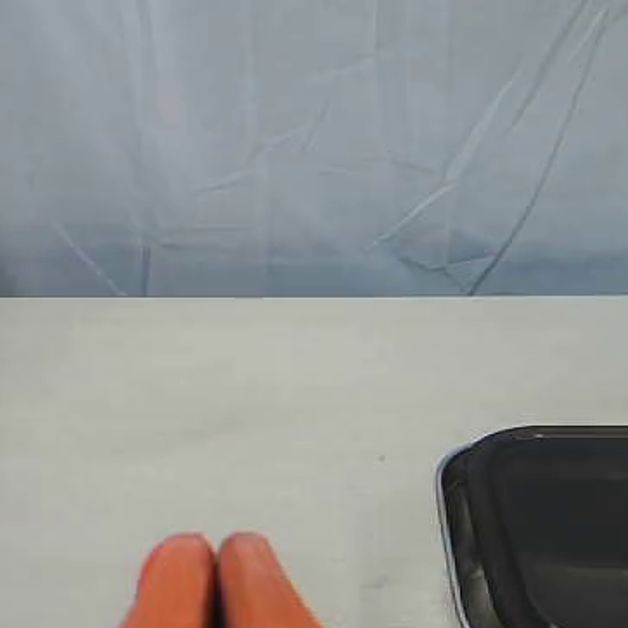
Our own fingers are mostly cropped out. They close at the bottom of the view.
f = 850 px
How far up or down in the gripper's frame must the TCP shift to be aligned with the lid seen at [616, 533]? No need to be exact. Down by 9 cm
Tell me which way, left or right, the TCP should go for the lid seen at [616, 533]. Right
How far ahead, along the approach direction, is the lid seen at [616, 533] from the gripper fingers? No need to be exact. Around 18 cm
